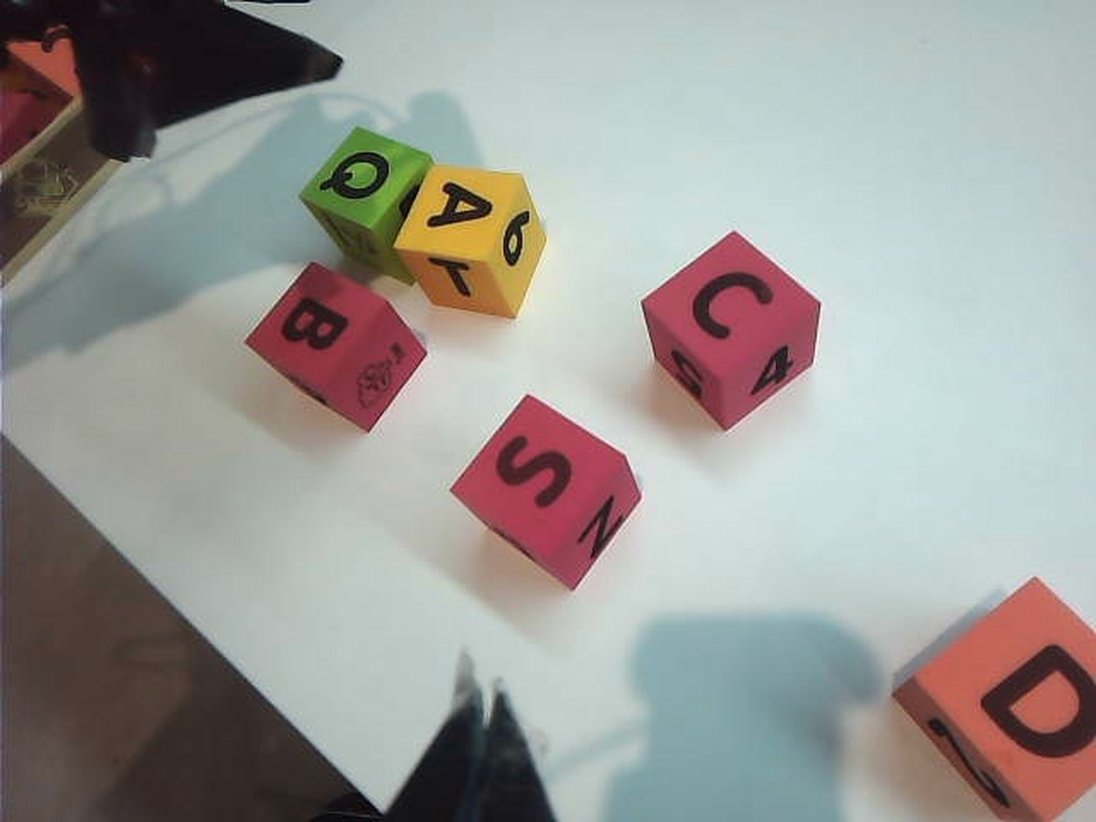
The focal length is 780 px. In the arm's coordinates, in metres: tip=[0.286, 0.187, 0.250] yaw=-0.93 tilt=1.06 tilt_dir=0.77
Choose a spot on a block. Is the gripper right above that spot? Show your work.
Block: at (471, 240)
Spot straight below the gripper: (671, 798)
Offset right in the picture ≈ -0.074 m
Offset up in the picture ≈ 0.226 m
Picture right, in the arm's axes = (cos(yaw), sin(yaw)) = (cos(-0.93), sin(-0.93)) = (0.598, -0.802)
Picture up, in the arm's axes = (-sin(yaw), cos(yaw)) = (0.802, 0.598)
Move = offset right · picture right + offset up · picture up = -0.074 · (0.598, -0.802) + 0.226 · (0.802, 0.598) = (0.137, 0.194) m
Target = tip + move = (0.286, 0.187) + (0.137, 0.194) = (0.423, 0.381) m
Length of the move = √(0.137² + 0.194²) = 0.237 m
Lined up (within 0.02 m)? 0.237 ≥ 0.02, so no
